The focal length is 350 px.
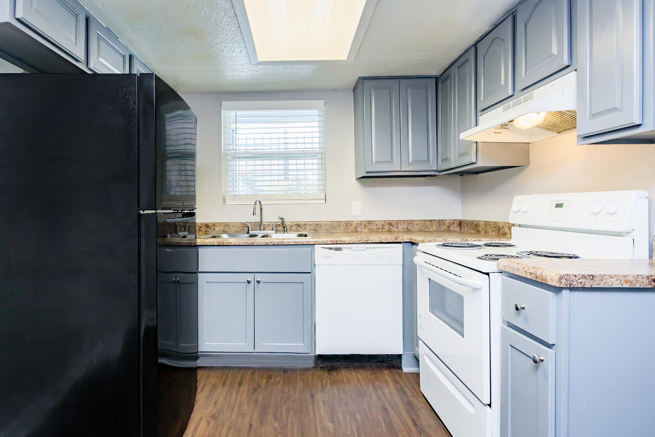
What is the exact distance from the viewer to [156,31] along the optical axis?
1971 millimetres

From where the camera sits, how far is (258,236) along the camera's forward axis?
2.92 m

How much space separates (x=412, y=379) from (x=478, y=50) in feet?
6.90

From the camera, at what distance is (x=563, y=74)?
1.49 meters

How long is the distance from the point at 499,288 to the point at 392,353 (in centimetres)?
131

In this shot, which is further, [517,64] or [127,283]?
[517,64]

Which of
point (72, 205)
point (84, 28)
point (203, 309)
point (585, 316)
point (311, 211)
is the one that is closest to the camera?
point (585, 316)

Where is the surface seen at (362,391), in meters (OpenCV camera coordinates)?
(0.21, 1.06, 2.16)

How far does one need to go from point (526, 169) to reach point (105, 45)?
258 centimetres

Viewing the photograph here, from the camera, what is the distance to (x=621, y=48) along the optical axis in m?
1.21

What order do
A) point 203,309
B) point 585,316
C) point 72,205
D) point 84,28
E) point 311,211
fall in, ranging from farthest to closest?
point 311,211, point 203,309, point 84,28, point 72,205, point 585,316

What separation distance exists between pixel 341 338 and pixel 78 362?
1.53 m

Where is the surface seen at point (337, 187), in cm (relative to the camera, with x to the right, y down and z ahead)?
(8, -27, 310)

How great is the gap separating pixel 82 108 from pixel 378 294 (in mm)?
1935

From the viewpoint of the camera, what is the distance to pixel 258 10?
1823 millimetres

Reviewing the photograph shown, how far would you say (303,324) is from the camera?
7.93ft

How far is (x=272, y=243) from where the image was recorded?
2400 mm

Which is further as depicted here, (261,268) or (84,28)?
(261,268)

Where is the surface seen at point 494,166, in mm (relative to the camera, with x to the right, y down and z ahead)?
(1087, -333, 2342)

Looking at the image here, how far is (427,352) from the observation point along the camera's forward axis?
77.8 inches

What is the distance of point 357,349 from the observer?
243 centimetres

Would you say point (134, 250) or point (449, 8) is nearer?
point (134, 250)

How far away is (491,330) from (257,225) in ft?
6.92
